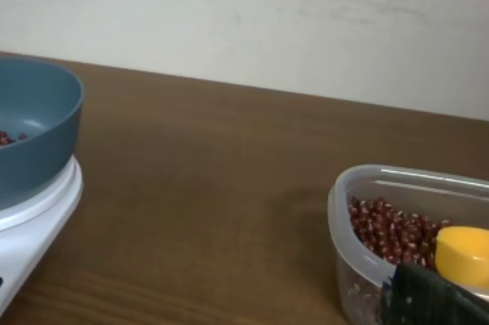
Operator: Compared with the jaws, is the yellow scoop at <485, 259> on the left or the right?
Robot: right
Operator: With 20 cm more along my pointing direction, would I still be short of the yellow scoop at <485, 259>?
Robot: nope
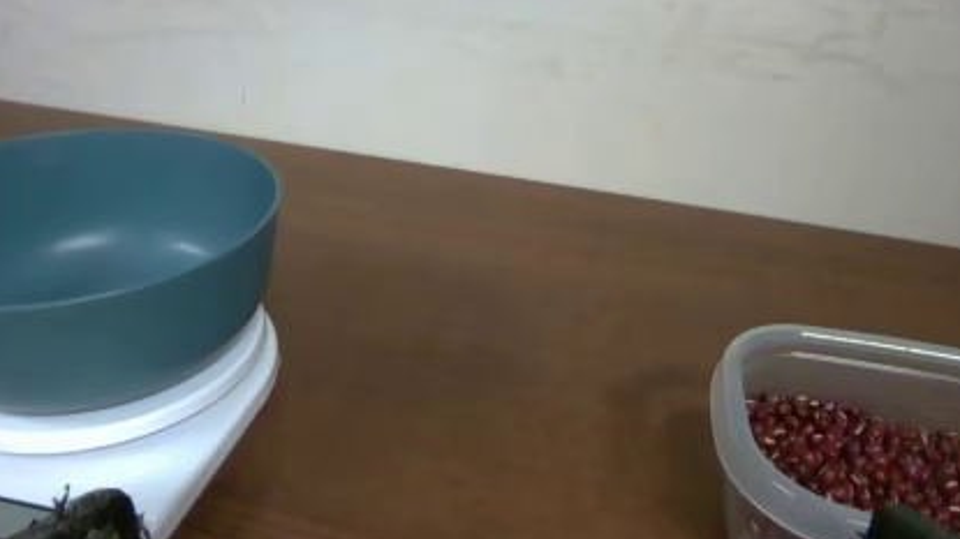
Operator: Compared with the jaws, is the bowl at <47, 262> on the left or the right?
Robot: left
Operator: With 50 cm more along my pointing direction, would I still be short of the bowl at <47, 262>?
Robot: nope
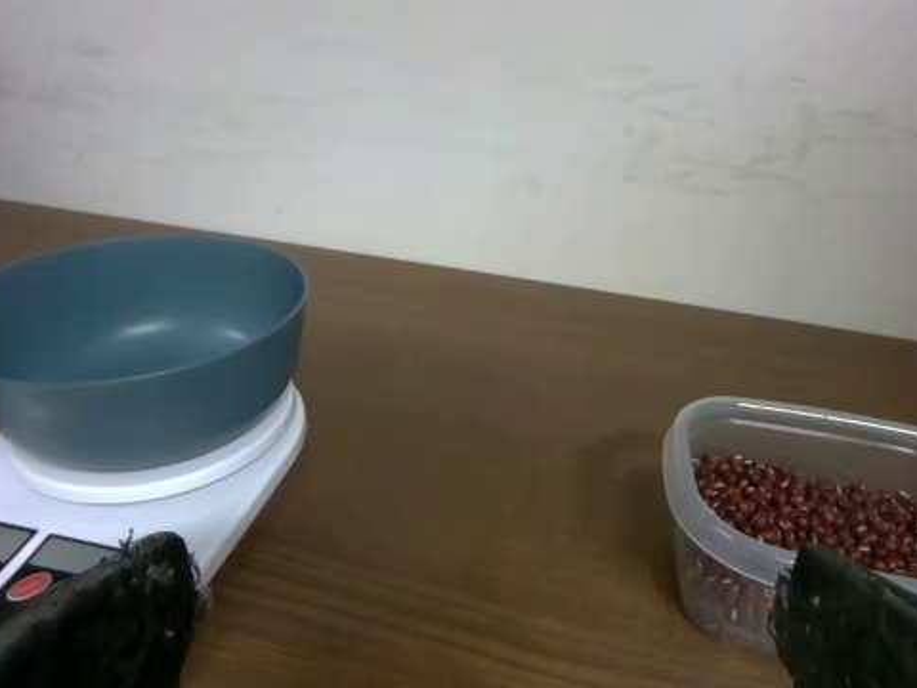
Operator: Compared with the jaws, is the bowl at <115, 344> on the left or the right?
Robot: left
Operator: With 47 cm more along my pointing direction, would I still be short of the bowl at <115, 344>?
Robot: nope
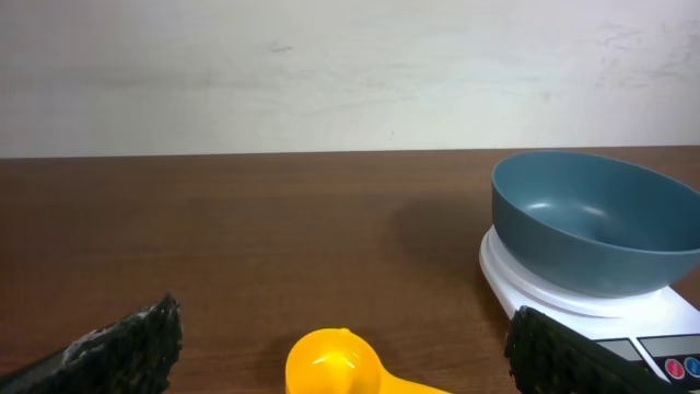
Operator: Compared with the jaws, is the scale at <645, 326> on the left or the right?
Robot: right
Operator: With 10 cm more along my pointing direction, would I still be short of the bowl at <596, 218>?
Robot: yep
